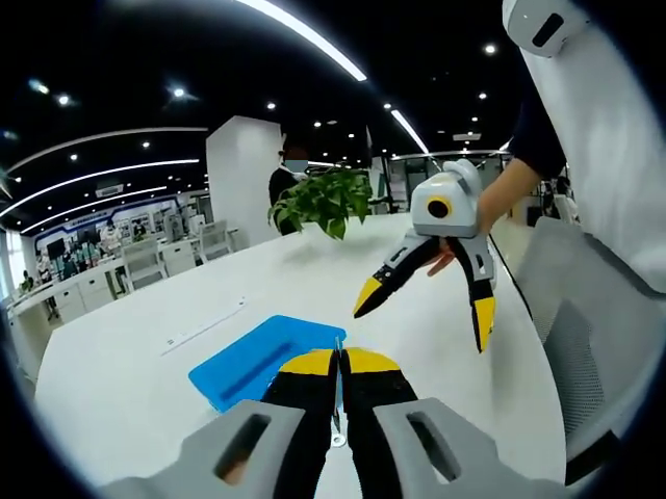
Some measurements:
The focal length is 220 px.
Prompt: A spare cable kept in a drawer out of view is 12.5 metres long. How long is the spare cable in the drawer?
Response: 12.5 metres

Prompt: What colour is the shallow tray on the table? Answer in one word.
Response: Blue

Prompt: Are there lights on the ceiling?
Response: Yes, there are several.

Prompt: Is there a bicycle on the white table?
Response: No, there is no bicycle on the table.

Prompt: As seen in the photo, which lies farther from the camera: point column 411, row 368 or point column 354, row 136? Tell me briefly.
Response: Point column 354, row 136 is the more distant one.

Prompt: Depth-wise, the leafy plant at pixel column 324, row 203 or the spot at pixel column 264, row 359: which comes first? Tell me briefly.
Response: The spot at pixel column 264, row 359, I think.

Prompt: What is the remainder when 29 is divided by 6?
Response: The remainder is 5.

